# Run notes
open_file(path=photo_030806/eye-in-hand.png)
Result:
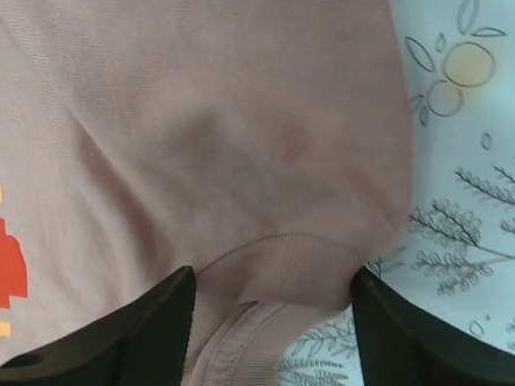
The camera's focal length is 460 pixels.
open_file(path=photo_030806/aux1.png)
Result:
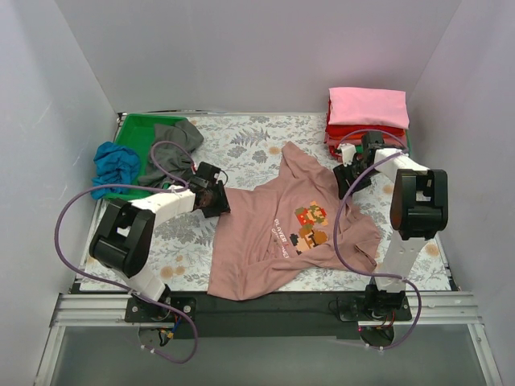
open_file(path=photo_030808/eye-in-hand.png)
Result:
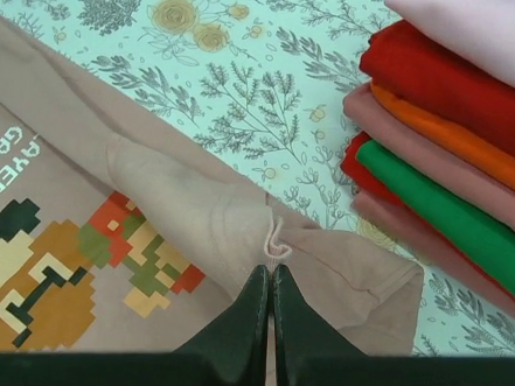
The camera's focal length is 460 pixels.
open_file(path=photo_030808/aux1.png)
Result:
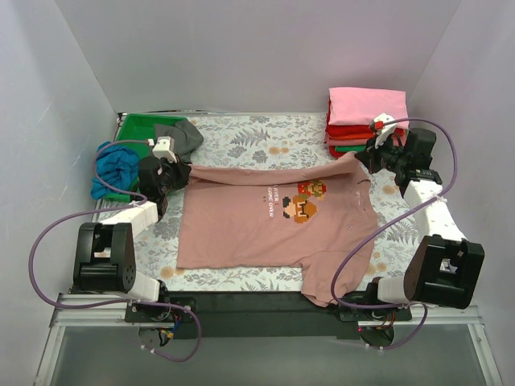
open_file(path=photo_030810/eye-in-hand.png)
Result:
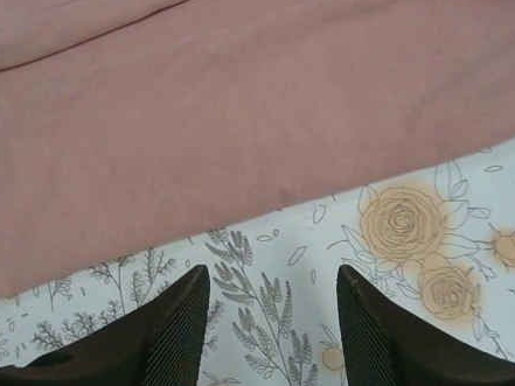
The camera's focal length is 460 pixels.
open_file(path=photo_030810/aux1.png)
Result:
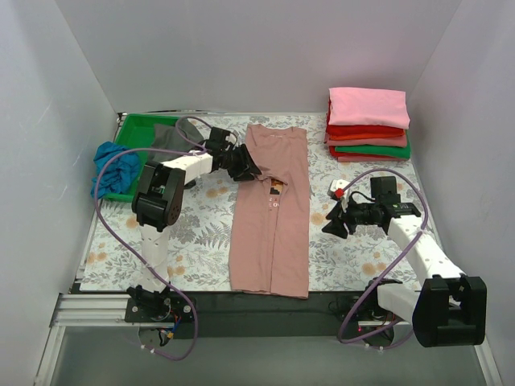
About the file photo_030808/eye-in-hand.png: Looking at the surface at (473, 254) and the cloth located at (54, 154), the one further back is the cloth located at (54, 154).
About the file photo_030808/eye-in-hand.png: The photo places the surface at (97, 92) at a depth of 15.3 inches.
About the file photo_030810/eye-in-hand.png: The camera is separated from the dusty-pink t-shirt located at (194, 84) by 10.2 inches.
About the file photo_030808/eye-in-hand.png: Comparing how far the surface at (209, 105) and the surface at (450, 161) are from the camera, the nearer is the surface at (450, 161).
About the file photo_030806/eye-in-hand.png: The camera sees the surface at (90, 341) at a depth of 3.3 inches.
